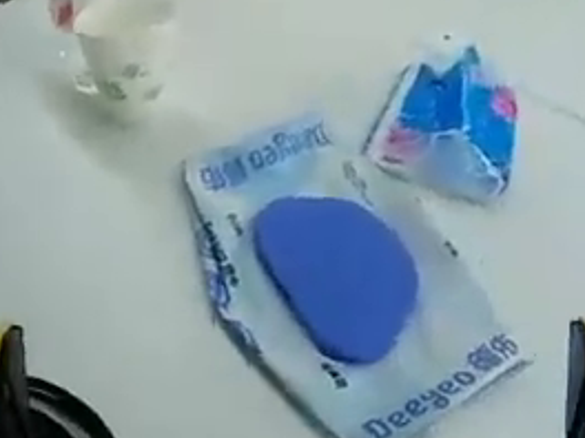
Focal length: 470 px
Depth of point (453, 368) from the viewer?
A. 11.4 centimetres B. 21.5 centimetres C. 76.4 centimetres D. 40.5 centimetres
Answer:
B
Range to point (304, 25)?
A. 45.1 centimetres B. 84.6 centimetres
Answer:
A
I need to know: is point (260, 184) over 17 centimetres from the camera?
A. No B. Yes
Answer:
B
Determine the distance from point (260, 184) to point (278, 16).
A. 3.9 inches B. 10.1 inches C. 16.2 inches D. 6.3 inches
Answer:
B
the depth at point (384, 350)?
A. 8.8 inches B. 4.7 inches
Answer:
A
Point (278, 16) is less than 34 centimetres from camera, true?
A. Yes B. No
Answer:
B
